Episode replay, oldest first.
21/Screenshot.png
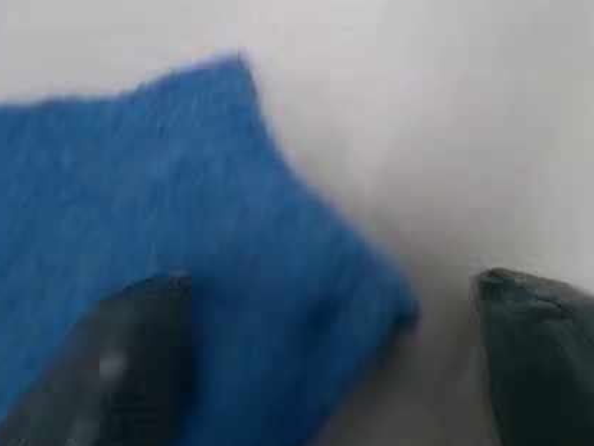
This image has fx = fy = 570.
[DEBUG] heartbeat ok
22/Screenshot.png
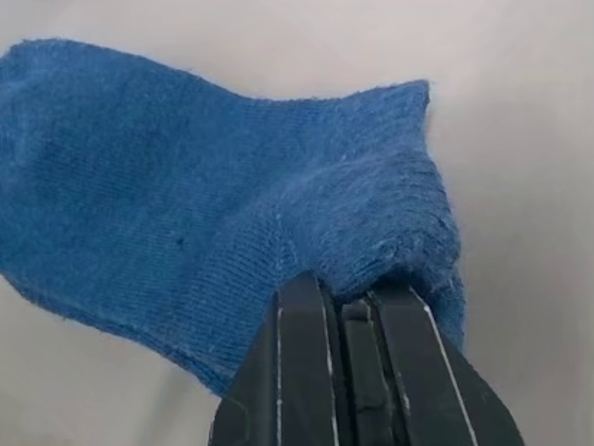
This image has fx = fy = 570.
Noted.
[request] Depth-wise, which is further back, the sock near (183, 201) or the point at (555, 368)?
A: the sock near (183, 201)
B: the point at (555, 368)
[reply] A
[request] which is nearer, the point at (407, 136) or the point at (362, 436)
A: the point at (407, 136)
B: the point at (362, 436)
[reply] B
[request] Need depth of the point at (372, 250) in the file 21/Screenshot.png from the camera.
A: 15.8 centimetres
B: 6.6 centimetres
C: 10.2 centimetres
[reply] C
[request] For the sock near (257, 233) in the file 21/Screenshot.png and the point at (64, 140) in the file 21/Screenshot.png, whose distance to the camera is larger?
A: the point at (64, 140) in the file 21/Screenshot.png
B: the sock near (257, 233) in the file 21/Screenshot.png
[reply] A
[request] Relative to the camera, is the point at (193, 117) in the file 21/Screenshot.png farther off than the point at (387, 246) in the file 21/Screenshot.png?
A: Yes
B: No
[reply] A
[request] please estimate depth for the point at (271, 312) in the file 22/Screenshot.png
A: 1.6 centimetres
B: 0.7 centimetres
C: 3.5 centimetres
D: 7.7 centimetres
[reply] D
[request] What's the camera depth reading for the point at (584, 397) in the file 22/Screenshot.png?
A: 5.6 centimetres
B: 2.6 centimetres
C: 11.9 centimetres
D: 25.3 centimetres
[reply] C
